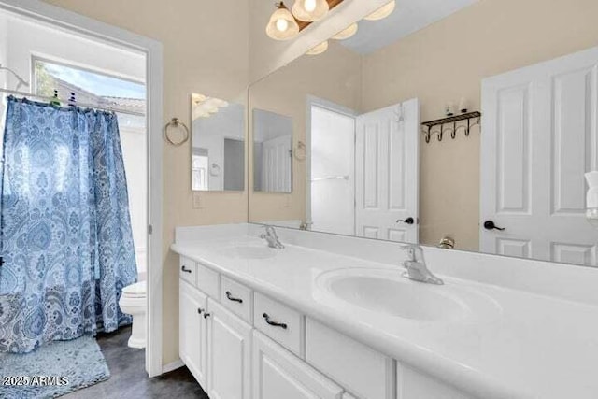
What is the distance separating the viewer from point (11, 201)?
1.97m

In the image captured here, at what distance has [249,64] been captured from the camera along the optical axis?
211 cm

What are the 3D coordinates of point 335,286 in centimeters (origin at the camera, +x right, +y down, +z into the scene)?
(12, 29, 98)

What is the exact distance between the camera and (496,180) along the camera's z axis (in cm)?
95

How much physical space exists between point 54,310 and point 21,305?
197mm

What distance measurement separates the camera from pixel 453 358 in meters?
0.49

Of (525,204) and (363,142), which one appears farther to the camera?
(363,142)

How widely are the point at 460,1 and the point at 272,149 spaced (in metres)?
1.27

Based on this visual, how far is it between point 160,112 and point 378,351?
67.2 inches

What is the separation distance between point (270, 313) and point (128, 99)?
9.37 feet

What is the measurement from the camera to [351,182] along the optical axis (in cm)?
145

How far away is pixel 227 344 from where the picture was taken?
1217mm

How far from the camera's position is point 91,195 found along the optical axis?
89.4 inches

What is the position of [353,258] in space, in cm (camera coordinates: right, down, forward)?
(26, 28, 137)

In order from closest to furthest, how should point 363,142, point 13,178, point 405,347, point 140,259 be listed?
point 405,347 < point 363,142 < point 13,178 < point 140,259

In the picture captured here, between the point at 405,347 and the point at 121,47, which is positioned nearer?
the point at 405,347

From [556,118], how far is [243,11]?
204 cm

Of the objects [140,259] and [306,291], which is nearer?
[306,291]

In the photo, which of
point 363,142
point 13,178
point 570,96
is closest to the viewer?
point 570,96

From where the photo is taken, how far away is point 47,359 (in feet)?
6.20

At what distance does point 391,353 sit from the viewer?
0.57 m

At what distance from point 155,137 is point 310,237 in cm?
108

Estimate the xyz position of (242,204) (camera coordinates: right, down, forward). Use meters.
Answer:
(-0.41, 0.03, 2.10)
